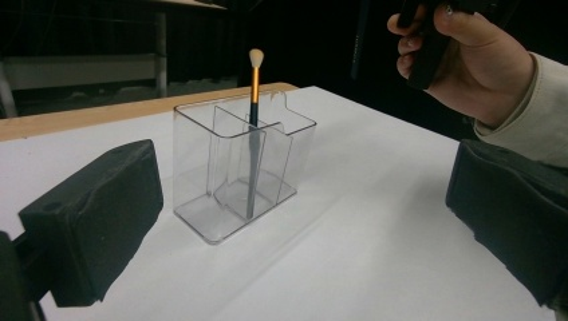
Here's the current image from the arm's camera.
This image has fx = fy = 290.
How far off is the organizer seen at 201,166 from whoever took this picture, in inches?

8.6 in

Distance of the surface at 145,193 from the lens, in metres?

0.078 m

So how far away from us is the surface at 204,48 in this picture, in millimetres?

2521 mm

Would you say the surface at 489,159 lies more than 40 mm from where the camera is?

yes

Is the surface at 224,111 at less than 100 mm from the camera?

no

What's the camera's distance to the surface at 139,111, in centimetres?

45.8 cm

